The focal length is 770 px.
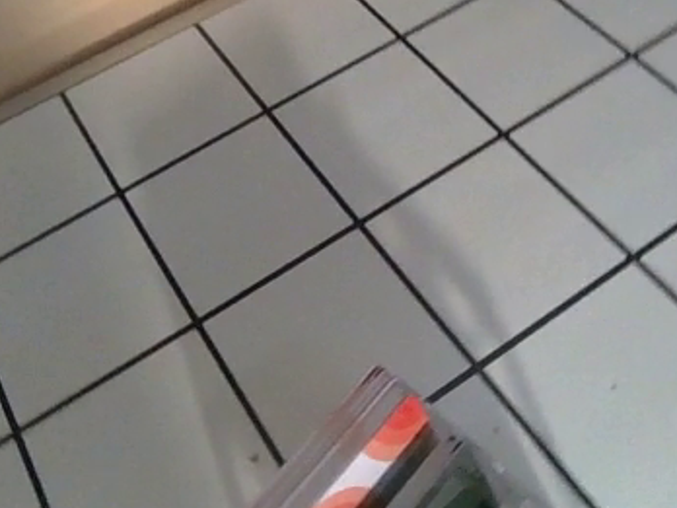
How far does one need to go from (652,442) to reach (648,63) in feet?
0.749

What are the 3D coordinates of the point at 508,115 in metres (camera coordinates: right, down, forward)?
(0.099, -0.080, 0.442)

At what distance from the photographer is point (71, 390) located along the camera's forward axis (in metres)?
0.385

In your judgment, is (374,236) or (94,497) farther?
(374,236)

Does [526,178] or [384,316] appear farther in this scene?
[526,178]

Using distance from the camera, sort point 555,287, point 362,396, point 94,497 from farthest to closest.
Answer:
point 555,287, point 94,497, point 362,396

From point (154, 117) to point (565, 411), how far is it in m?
0.289

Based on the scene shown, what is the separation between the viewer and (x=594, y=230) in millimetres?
399

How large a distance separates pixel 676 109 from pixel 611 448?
0.661 ft

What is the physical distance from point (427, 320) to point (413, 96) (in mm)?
146

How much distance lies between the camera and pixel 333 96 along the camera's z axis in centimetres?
46.3

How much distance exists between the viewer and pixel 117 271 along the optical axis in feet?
1.363

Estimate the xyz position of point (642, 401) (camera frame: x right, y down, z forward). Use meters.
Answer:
(0.137, 0.066, 0.353)

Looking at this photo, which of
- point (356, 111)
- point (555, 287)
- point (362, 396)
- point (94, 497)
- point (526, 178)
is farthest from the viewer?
point (356, 111)

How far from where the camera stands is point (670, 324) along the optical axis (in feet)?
1.214

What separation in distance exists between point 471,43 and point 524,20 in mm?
39

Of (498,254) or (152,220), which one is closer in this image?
(498,254)

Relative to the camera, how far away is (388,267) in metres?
0.400

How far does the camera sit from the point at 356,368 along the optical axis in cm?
37.5

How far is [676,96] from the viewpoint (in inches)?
17.19

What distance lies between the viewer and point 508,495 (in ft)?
0.958

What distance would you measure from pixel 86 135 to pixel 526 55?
0.275 m

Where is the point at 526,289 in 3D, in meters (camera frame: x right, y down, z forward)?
(0.094, 0.017, 0.387)
